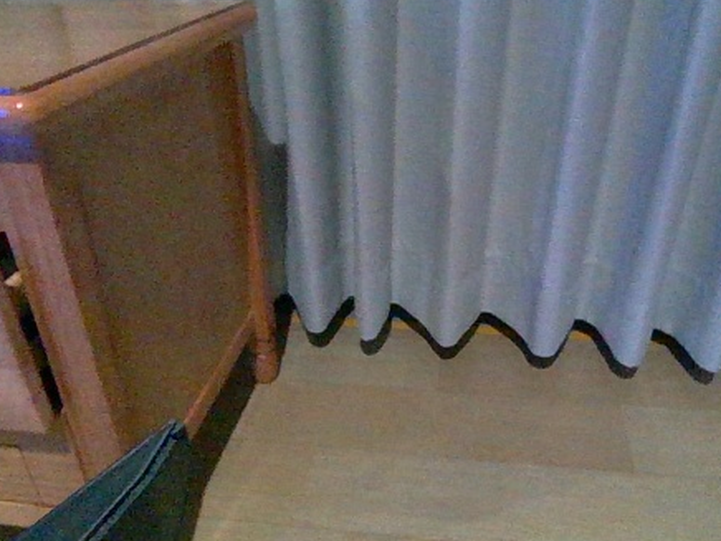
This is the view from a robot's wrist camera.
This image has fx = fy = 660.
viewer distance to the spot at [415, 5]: 80 cm
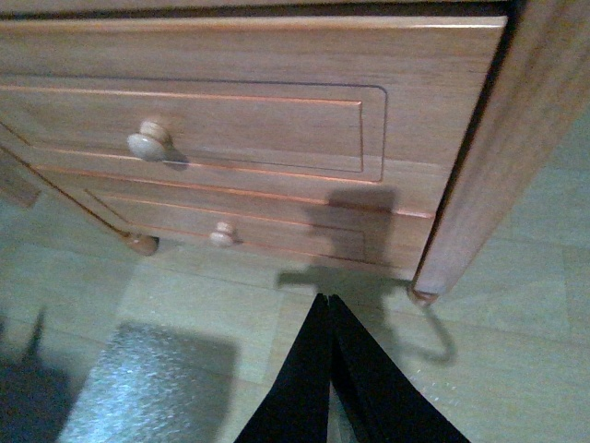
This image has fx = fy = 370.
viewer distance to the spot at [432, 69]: 16 cm
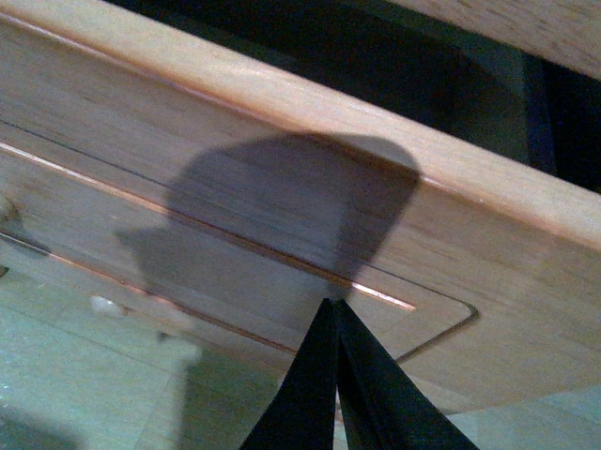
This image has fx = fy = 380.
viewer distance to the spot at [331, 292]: 10 cm
